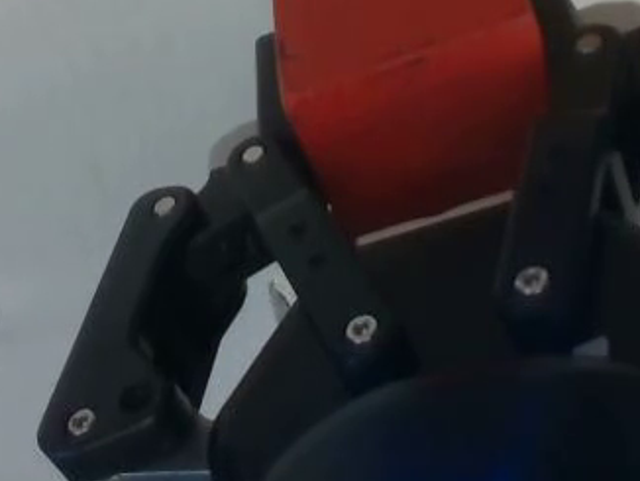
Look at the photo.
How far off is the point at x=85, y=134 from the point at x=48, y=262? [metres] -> Around 0.093 m.
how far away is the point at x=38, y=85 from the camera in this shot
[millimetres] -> Around 554 mm.
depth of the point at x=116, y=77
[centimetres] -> Around 55.5 cm.
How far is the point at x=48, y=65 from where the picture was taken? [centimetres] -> Around 54.7 cm.
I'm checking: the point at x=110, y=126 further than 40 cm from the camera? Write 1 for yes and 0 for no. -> 1
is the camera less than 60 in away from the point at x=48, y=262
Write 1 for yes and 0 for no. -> 1
